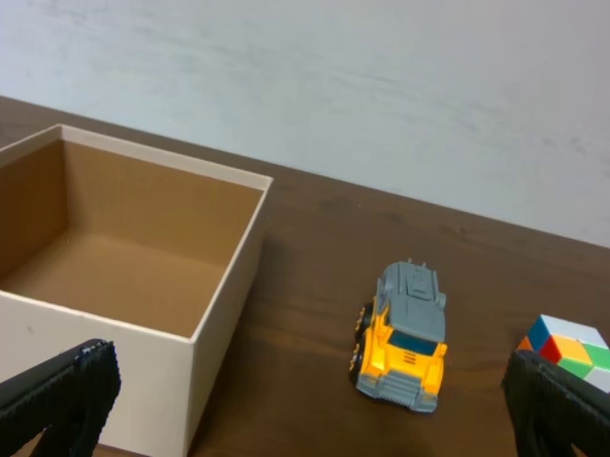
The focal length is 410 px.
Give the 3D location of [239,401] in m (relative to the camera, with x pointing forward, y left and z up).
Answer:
(0.273, 0.043, -0.115)

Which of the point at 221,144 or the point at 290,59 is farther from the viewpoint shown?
the point at 221,144

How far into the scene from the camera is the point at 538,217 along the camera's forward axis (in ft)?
1.999

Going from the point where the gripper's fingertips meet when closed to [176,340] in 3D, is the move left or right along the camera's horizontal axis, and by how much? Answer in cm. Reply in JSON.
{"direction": "left", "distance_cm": 5.6}

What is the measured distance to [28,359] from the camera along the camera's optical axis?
196 millimetres

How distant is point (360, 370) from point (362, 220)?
0.262 metres

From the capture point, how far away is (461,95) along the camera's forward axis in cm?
53.1

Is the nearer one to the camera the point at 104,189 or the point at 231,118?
the point at 104,189

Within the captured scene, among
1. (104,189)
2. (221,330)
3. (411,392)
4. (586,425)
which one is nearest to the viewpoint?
(586,425)

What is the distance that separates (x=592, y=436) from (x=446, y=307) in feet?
1.157

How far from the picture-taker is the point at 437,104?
1.772 feet

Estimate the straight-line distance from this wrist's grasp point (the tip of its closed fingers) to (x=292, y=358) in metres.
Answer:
0.228

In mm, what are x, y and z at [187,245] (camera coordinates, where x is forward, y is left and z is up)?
(380, 108, -16)

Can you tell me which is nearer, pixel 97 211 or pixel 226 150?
pixel 97 211

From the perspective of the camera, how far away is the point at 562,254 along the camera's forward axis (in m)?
0.570

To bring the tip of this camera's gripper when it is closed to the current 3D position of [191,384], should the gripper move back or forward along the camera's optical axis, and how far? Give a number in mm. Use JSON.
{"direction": "forward", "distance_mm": 96}

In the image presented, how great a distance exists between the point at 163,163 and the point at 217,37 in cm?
26.6

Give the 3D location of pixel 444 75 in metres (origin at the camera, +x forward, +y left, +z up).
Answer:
(0.521, -0.177, 0.195)

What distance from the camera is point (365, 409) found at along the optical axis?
0.947 ft

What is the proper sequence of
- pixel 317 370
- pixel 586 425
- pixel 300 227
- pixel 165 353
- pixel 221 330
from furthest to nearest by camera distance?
pixel 300 227
pixel 317 370
pixel 221 330
pixel 165 353
pixel 586 425

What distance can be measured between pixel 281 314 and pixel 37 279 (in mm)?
196

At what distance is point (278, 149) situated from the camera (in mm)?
594

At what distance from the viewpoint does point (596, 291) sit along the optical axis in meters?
0.501

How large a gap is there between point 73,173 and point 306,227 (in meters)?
0.243

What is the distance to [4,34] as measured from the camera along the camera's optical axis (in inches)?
22.18

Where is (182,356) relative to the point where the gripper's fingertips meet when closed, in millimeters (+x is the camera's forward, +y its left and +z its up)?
(86, 54, -22)

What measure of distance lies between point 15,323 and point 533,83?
580 millimetres
